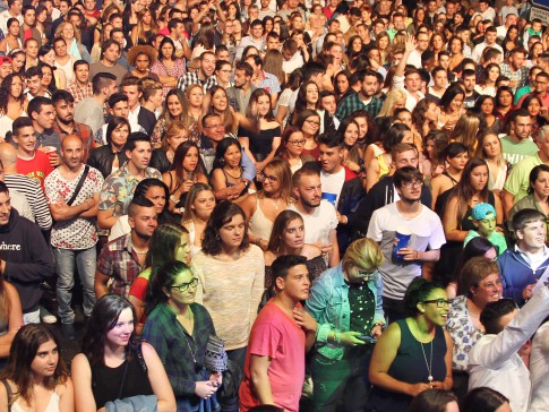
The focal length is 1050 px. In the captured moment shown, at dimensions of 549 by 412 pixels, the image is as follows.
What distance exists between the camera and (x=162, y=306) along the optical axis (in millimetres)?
5410

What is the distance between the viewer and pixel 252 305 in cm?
611

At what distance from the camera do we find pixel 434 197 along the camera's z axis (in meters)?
8.22

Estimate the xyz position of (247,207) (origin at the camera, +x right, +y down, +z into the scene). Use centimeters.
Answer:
(-19, 1, 722)

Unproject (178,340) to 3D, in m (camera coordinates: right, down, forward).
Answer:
(-0.49, 0.69, 5.34)

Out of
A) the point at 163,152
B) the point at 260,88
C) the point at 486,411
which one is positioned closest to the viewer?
the point at 486,411

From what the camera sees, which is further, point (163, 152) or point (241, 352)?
point (163, 152)

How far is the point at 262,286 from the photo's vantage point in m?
6.15

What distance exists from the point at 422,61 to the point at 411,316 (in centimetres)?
906

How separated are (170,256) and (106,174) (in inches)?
102

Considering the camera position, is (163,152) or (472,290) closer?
(472,290)

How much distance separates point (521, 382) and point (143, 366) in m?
1.82

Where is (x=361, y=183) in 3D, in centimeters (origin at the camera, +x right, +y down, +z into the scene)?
(68, -17, 820)

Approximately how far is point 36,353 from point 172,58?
7.96 meters

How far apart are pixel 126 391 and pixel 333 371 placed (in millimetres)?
1419

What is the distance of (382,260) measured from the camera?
6.23 m

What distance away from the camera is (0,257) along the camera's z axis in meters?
6.03

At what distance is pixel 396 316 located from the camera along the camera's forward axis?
282 inches

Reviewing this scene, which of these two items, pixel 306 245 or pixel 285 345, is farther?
pixel 306 245

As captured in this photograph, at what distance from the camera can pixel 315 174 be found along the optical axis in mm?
6948

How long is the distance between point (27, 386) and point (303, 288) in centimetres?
154

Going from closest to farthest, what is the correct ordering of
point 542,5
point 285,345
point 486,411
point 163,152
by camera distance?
point 486,411 < point 285,345 < point 163,152 < point 542,5

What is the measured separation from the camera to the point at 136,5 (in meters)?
17.6
